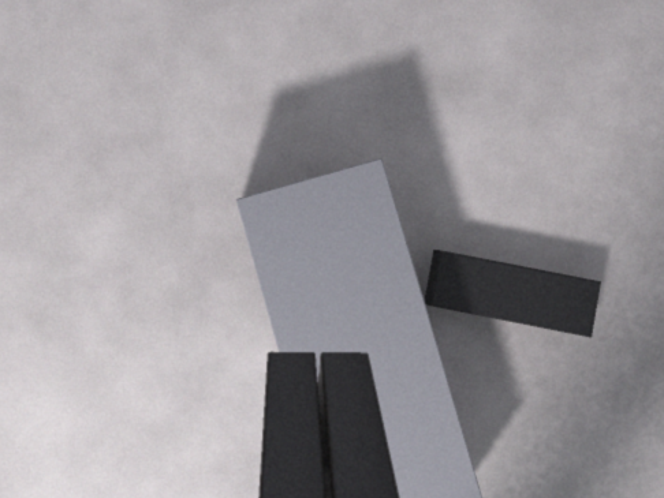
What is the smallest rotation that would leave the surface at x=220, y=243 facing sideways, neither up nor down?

90°

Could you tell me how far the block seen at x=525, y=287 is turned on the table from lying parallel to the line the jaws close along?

11°

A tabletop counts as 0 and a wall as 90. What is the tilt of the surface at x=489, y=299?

0°

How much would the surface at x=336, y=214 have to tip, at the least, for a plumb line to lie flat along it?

90°

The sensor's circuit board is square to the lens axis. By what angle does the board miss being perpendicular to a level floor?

86°

